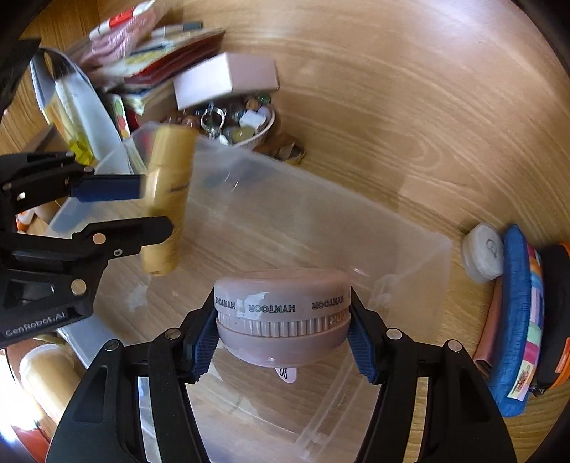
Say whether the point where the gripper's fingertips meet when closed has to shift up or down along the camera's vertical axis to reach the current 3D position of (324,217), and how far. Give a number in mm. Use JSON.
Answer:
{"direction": "up", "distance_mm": 49}

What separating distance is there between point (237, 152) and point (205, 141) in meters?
0.03

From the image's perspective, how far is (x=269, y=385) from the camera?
130mm

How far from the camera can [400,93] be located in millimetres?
139

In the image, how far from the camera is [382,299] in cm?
15.4

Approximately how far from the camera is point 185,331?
75 millimetres

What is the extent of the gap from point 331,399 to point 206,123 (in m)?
0.25

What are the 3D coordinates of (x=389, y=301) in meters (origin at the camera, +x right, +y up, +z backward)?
(0.082, -0.049, -0.148)

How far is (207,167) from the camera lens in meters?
0.18

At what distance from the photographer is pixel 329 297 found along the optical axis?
78 millimetres

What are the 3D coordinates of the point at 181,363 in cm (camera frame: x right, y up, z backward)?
(-3.6, -4.5, -6.3)

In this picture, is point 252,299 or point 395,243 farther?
point 395,243

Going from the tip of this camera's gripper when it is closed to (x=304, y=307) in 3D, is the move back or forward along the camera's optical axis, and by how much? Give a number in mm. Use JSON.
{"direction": "back", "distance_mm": 56}

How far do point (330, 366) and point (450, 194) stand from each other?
208 millimetres

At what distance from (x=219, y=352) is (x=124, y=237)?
10.5cm

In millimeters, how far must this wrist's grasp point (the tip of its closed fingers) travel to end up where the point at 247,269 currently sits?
53

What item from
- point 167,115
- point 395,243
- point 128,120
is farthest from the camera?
point 167,115

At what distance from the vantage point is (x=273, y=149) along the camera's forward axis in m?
0.23

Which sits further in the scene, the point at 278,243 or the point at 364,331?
the point at 278,243

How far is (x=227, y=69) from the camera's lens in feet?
0.41

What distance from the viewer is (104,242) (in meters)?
0.07

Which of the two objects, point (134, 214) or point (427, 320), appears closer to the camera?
point (427, 320)

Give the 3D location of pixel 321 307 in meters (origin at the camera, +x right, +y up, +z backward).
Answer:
(0.014, -0.025, -0.075)

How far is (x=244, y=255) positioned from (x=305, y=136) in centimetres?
14.6

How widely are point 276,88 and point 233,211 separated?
13.3 cm

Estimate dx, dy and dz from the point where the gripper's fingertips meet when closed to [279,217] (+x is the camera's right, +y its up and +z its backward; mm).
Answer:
(-3, 51, -42)

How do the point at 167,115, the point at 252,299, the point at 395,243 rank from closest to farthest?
the point at 252,299
the point at 395,243
the point at 167,115
